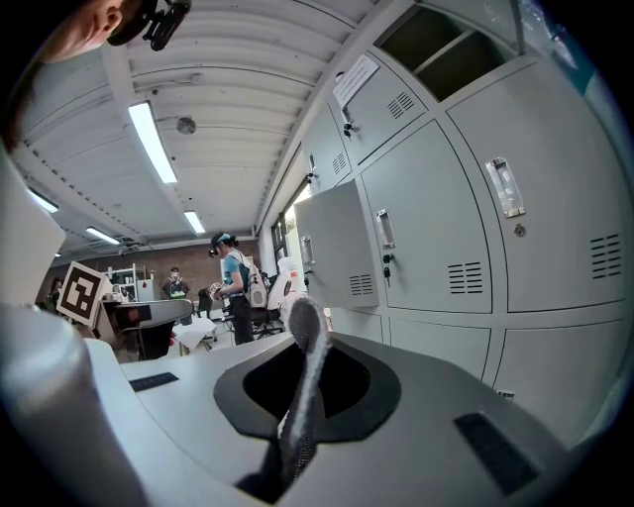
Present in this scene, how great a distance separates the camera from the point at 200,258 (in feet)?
12.583

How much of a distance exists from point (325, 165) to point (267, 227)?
359.2 centimetres

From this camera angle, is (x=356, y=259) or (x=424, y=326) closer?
(x=424, y=326)

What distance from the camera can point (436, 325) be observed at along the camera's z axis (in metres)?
0.274

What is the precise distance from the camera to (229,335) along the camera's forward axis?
2.683 metres

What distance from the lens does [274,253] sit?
3.909 meters

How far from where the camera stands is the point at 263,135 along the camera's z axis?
1567 millimetres

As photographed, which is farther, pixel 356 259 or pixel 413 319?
pixel 356 259

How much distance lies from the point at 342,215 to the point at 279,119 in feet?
6.033

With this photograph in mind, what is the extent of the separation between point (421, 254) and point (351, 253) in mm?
212

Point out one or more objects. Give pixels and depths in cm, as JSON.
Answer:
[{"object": "doors", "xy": [446, 238], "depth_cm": 25.1}]

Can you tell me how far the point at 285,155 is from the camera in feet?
6.014

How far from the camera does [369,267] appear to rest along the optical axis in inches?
17.43

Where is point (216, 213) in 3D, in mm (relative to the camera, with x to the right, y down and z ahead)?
(-2374, -1044, 3148)

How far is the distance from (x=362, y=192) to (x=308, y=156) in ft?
1.487

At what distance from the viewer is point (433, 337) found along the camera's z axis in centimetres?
27.8

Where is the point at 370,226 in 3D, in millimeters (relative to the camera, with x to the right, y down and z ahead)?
(168, -92, 431)

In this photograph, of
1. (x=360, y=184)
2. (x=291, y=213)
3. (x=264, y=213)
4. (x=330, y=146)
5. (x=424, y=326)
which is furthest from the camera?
(x=264, y=213)
